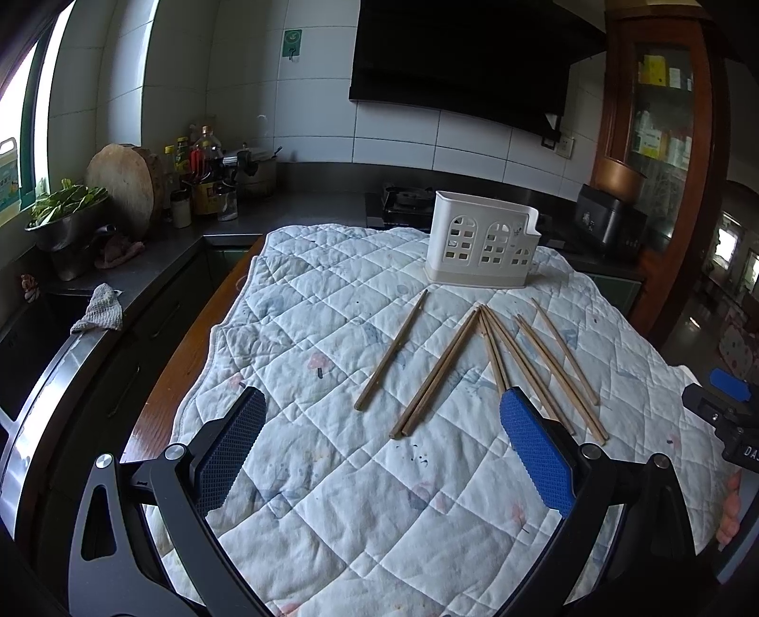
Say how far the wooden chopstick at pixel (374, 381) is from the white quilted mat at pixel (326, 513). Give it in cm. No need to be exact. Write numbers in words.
fourteen centimetres
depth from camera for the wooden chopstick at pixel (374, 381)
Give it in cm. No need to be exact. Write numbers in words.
twenty-nine centimetres
